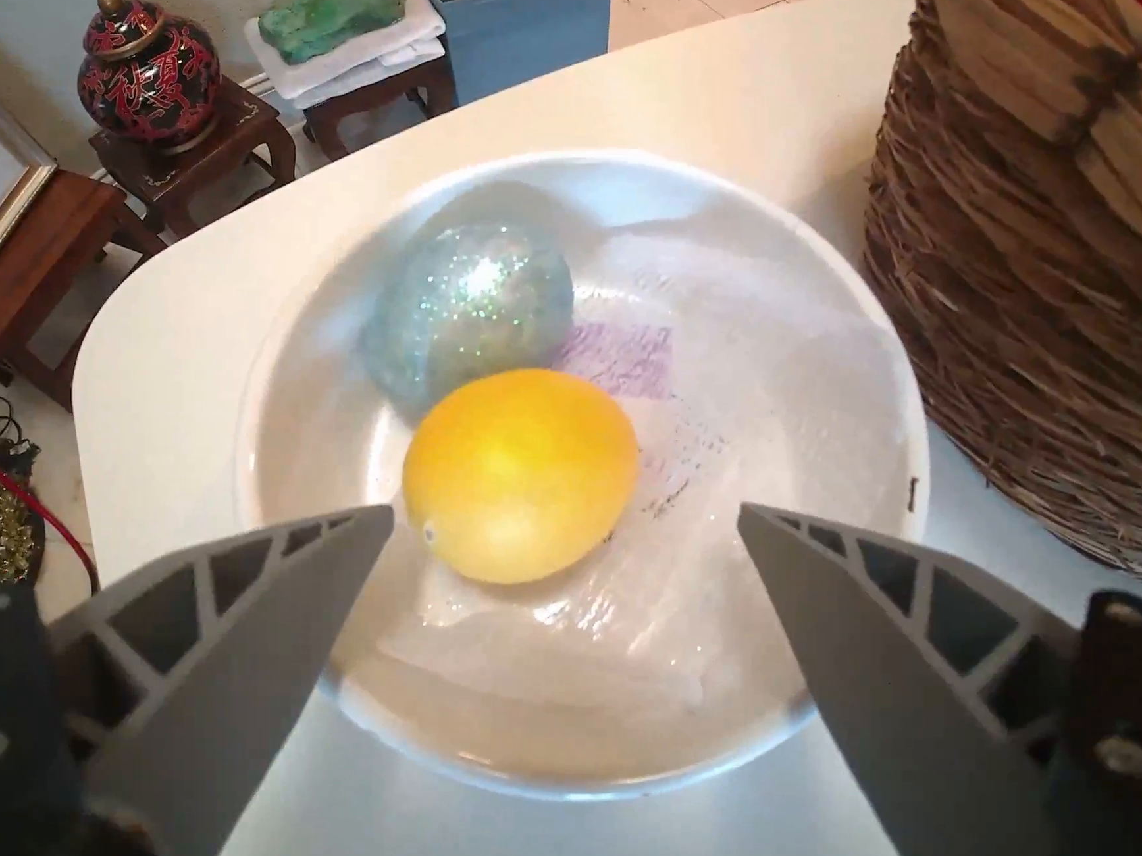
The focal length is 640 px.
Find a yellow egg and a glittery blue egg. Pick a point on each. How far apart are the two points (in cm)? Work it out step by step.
Yellow egg: pixel (519, 476), depth: about 11.7 cm
Glittery blue egg: pixel (471, 304), depth: about 14.1 cm
Offset across the image: about 3.5 cm
Depth offset = 14.1 - 11.7 = 2.4 cm
Distance = sqrt(offset across the image^2 + depth offset^2) = sqrt(3.5^2 + 2.4^2) = 4.2 cm
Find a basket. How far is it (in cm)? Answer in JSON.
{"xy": [1074, 381], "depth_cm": 11.8}
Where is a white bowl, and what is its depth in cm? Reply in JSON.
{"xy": [868, 323], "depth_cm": 13.4}
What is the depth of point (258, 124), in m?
0.999
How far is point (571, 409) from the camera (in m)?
0.124
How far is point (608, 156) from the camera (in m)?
0.157
